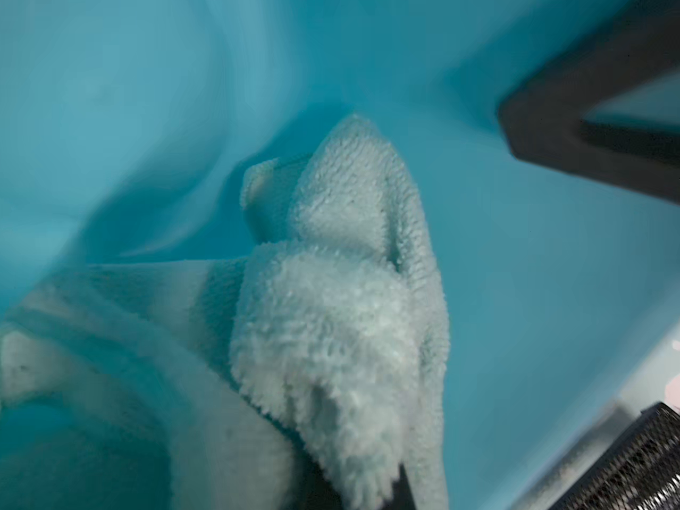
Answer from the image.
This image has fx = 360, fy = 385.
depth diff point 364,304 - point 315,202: -2 centimeters
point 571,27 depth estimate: 7 centimeters
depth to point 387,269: 9 centimeters
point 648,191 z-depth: 7 centimeters
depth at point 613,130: 7 centimeters
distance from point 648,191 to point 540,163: 2 centimeters
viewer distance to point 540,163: 8 centimeters
